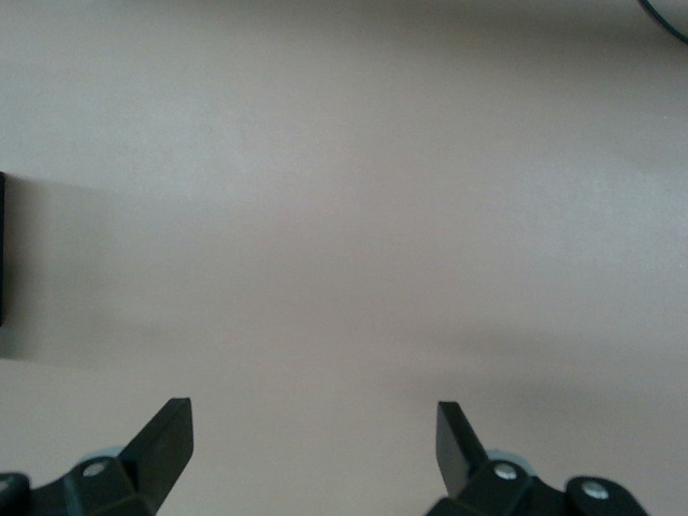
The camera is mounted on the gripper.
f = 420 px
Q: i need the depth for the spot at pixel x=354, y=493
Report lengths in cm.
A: 58.2 centimetres
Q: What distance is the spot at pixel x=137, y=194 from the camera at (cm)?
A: 55.7 centimetres
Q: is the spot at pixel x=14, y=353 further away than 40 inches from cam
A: No
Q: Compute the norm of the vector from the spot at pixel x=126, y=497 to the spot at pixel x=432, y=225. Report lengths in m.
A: 0.490 metres
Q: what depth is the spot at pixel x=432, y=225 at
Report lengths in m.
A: 0.548 metres
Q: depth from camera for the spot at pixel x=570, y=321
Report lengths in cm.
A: 55.2 centimetres
